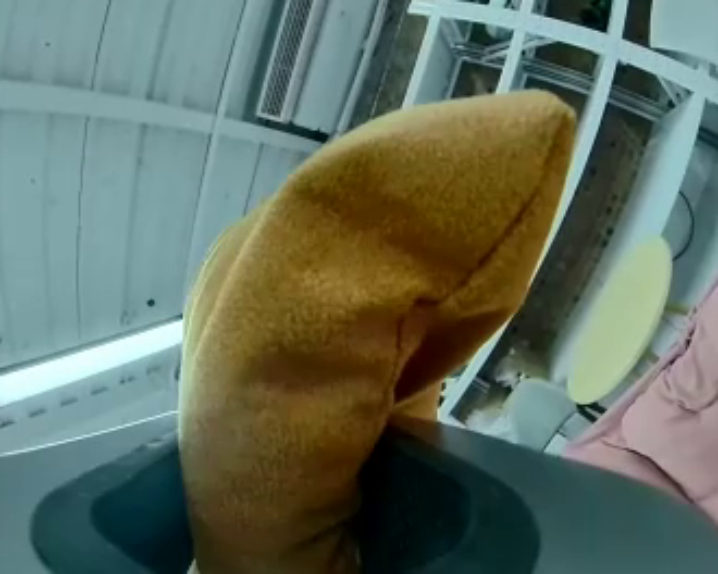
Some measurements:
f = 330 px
Comparing the surface at (146, 329) with the surface at (29, 5), the object at greater depth is the surface at (146, 329).
Between the surface at (146, 27) and the surface at (218, 18), the lens is nearest to the surface at (146, 27).
Of the two, the surface at (35, 22) and the surface at (347, 31), the farther is the surface at (347, 31).
The distance of the surface at (347, 31) from the surface at (138, 307) is about 248cm.
The surface at (35, 22) and the surface at (146, 329) sit about 171cm from each other.
Seen from the camera, the surface at (138, 307) lies at a depth of 197cm.
